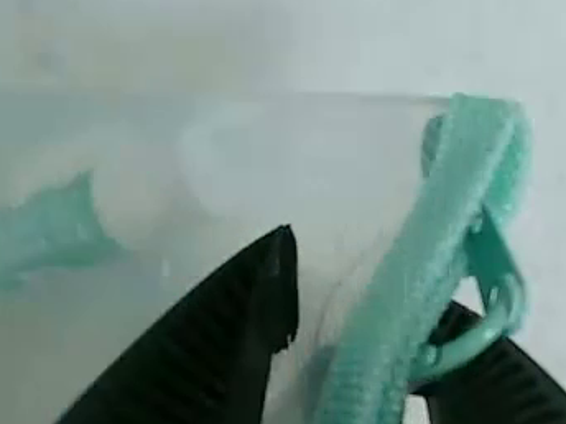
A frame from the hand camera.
Q: What's the distance from my viewpoint to point (13, 109)? Measure in inches.
A: 7.7
Q: Depth to point (119, 411), please. Measure in inches.
A: 3.8
Q: Estimate the camera's range to point (213, 53). Measure in inches.
A: 7.4
Q: Give me the depth of point (407, 122). Measure in inches.
A: 7.2
